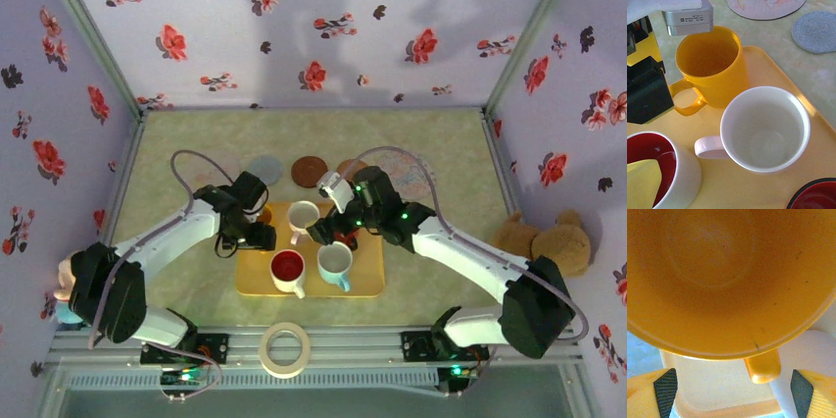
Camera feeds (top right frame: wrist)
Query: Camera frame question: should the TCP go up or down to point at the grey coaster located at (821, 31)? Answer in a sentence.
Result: The gripper, to aim squarely at the grey coaster located at (821, 31), must move in the image up.
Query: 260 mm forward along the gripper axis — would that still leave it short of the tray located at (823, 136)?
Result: No.
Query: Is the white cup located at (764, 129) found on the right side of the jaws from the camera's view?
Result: Yes.
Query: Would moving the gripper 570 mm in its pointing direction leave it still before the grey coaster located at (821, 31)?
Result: No.
